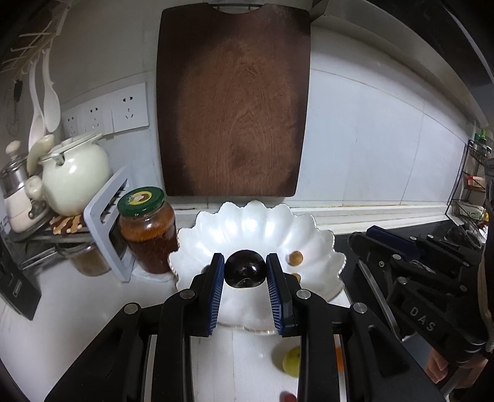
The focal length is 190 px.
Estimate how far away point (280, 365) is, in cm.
19.2
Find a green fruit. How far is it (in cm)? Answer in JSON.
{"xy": [292, 361], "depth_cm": 16.9}
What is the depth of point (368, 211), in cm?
45.2
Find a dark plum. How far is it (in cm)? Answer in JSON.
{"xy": [245, 273], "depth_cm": 11.7}
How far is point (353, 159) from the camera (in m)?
0.382
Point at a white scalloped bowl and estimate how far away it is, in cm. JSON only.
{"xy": [315, 244], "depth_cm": 34.6}
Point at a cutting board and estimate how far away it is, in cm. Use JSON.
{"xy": [231, 101], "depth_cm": 28.1}
